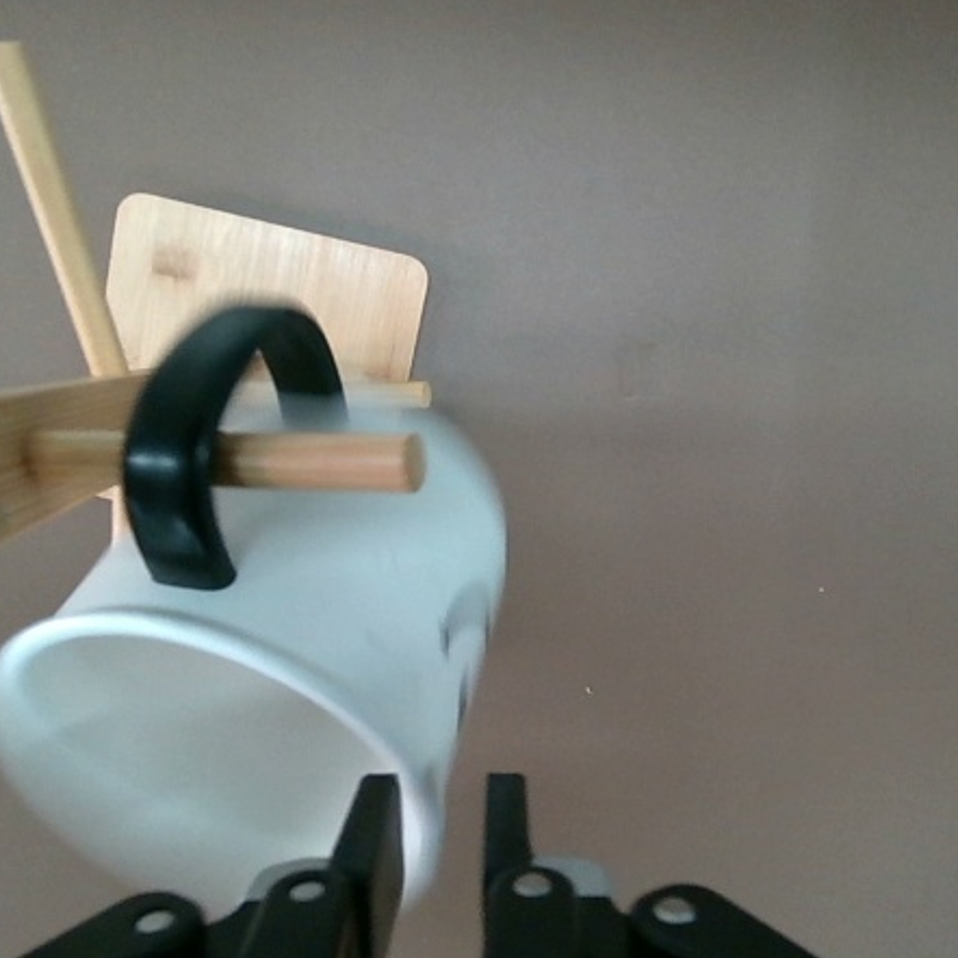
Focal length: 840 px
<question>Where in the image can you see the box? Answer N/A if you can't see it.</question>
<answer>N/A</answer>
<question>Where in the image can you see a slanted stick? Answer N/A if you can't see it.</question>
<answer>(x=53, y=202)</answer>
